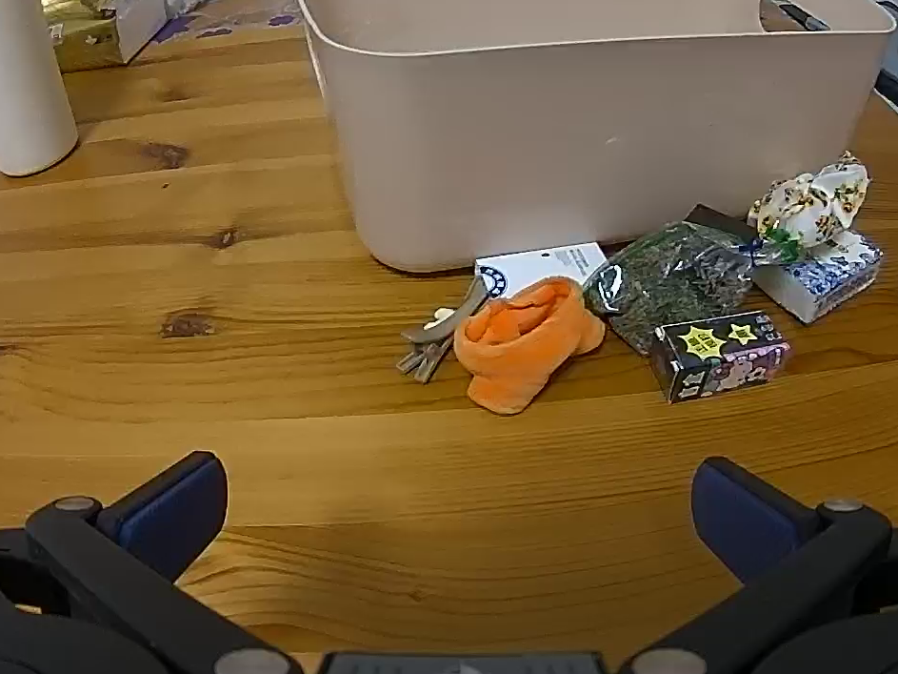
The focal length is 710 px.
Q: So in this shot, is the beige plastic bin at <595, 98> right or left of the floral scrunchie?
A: left
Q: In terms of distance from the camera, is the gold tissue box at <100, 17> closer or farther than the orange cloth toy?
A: farther
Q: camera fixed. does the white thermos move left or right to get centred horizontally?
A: right
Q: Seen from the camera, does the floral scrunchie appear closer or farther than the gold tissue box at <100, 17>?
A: closer
